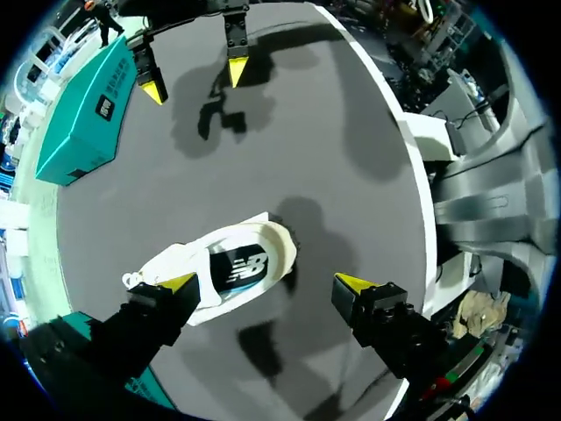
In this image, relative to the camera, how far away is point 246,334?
0.827 feet

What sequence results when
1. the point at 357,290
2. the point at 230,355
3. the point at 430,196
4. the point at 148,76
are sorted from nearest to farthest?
the point at 357,290 → the point at 148,76 → the point at 230,355 → the point at 430,196

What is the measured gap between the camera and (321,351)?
24.7 cm

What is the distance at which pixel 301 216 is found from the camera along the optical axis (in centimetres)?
27.3

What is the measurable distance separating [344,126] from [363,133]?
1.53 inches

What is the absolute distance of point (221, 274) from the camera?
8.83 inches

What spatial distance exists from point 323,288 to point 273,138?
0.250m

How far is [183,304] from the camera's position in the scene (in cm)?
7.5

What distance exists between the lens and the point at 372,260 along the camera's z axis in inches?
10.42

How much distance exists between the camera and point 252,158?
0.927 ft

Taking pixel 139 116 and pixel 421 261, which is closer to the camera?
pixel 421 261

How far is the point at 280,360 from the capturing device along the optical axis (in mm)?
245

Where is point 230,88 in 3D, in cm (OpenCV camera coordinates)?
(-8.7, -23.9, 30.0)

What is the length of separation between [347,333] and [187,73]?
0.628 meters

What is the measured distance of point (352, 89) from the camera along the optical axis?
0.303 metres

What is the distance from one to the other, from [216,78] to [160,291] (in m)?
0.400

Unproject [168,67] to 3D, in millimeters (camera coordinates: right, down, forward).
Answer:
(-276, -373, 315)

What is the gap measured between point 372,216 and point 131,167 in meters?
0.457

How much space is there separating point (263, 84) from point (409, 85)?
5.907 ft

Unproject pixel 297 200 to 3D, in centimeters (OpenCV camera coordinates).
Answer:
(3.4, -1.4, 27.5)

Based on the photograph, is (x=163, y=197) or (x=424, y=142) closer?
(x=163, y=197)

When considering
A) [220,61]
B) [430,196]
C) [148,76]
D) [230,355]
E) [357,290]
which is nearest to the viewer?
[357,290]

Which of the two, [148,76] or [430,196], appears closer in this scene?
[148,76]
